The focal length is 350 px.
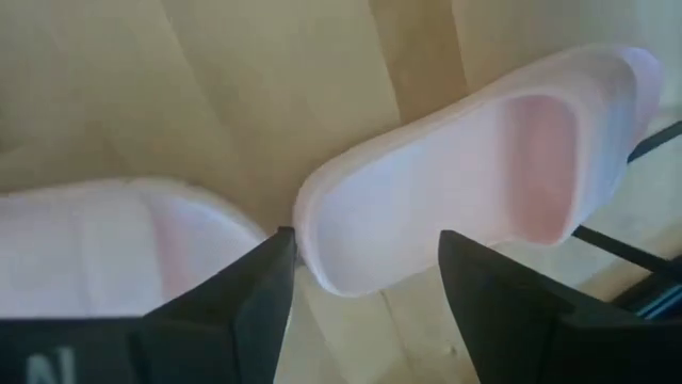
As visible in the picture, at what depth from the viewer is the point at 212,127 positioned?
165 millimetres

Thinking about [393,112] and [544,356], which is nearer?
[544,356]

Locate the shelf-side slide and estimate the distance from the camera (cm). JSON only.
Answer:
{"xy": [480, 160], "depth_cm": 21.3}

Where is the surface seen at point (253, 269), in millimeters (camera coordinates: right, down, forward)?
(-19, 17, 75)

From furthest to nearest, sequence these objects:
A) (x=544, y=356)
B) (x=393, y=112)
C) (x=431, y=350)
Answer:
(x=431, y=350)
(x=393, y=112)
(x=544, y=356)

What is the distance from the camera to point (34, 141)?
0.471 ft

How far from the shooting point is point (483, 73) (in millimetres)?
206

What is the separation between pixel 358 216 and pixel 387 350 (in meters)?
0.111

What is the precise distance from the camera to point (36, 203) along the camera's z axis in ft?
0.486

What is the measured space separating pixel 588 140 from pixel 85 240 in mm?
261

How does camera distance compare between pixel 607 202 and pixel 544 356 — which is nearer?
pixel 544 356

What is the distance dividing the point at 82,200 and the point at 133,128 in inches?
1.55

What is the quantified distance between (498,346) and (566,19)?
218 millimetres

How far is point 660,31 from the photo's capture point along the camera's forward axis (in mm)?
241

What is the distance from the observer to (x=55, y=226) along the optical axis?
0.153 metres

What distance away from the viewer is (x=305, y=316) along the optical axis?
0.214 m

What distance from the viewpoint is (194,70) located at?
15.5 cm

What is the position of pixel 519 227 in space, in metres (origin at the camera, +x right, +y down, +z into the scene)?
(0.118, 0.024, 0.227)
